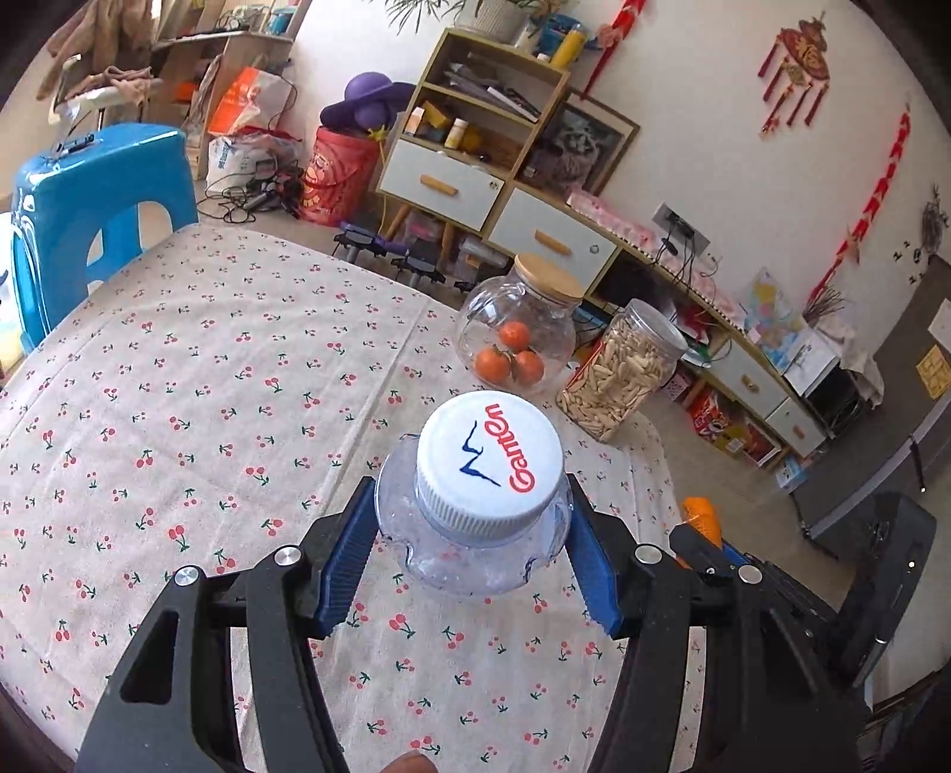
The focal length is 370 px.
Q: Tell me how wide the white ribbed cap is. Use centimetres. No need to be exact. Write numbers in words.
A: three centimetres
